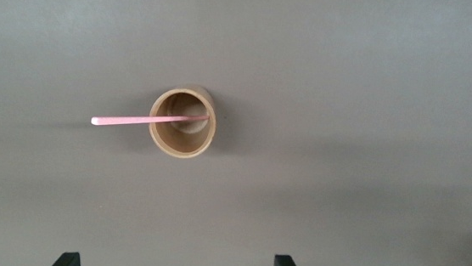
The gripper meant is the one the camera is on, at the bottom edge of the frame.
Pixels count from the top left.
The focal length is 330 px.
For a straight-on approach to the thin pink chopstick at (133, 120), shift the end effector 6.3 cm left and 6.1 cm up.
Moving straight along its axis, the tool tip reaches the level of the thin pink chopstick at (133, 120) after 20.7 cm.
